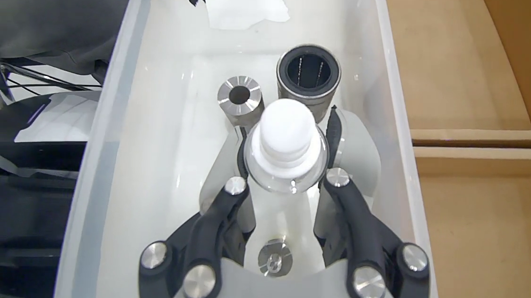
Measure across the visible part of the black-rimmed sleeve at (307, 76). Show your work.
Real size ~ 5.2 cm
Opposite edges: (280, 59), (333, 93)
Apparent size = sqrt((333 - 280)**2 + (93 - 59)**2) = 63 px
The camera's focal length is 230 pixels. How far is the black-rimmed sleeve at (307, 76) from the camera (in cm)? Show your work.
Depth = focal length * real size / apparent size = 230 * 5.2 / 63 = 19.0 cm
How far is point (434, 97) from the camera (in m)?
0.249
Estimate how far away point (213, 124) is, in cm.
23.9
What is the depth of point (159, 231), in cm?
20.4
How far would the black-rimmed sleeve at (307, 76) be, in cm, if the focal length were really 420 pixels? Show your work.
Depth = focal length * real size / apparent size = 420 * 5.2 / 63 = 34.7 cm
